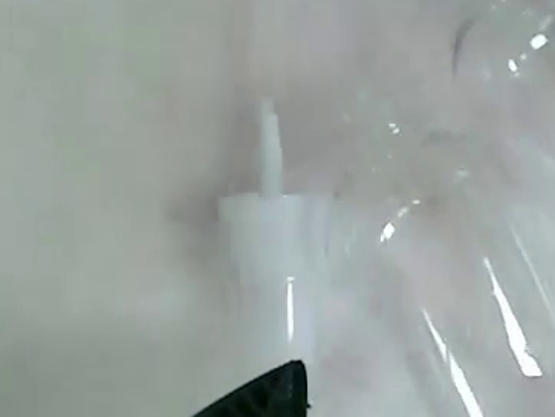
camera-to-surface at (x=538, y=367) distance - 14.9 cm
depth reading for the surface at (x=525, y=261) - 14.9 cm
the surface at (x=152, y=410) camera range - 15.4 cm
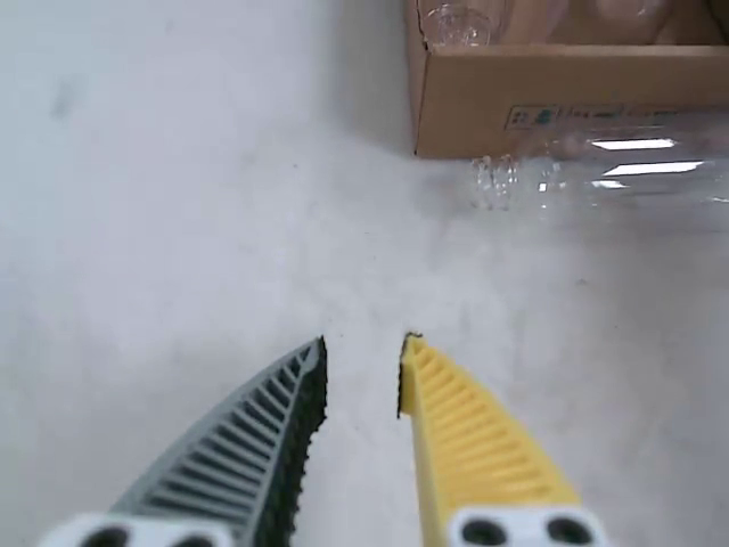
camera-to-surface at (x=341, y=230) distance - 20.5 cm
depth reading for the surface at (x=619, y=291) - 19.2 cm
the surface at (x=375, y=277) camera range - 19.5 cm
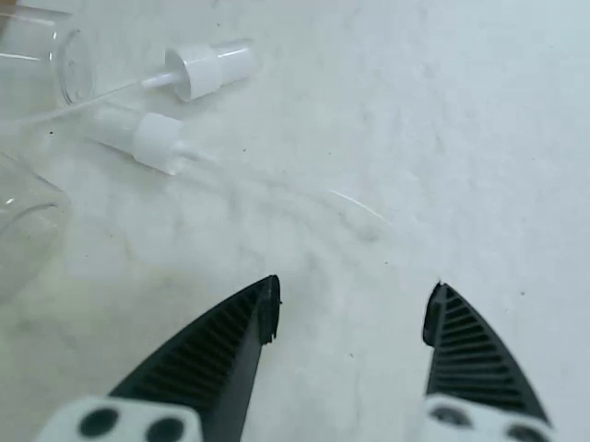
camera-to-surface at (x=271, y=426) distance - 14.6 cm
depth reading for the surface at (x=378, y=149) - 20.0 cm
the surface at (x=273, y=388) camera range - 15.1 cm
